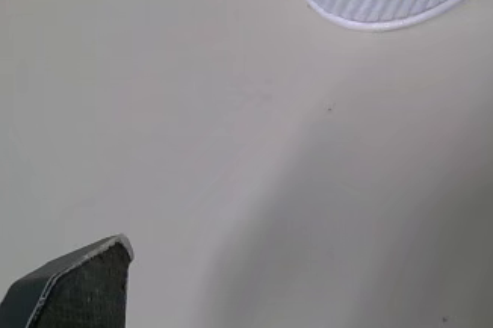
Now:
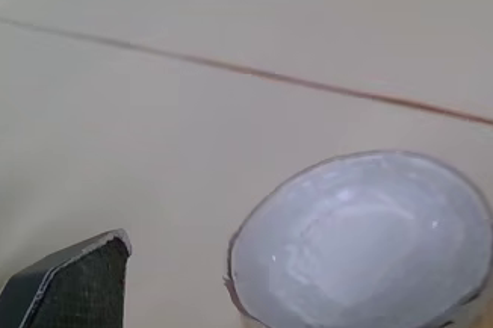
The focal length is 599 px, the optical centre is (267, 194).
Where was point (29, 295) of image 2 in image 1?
on the gripper
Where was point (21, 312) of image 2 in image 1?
on the gripper
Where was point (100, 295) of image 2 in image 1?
on the gripper
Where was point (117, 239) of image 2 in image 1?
on the gripper
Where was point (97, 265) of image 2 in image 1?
on the gripper
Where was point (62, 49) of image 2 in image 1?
out of view
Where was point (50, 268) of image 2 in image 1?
on the gripper
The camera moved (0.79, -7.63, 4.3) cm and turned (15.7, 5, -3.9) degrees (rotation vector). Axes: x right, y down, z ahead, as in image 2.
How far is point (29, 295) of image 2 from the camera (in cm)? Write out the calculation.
Match in image 1: it moves with the camera, so can't triangulate
Depth: about 7.2 cm
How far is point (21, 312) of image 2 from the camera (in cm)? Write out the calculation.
Match in image 1: it moves with the camera, so can't triangulate
Depth: about 7.0 cm
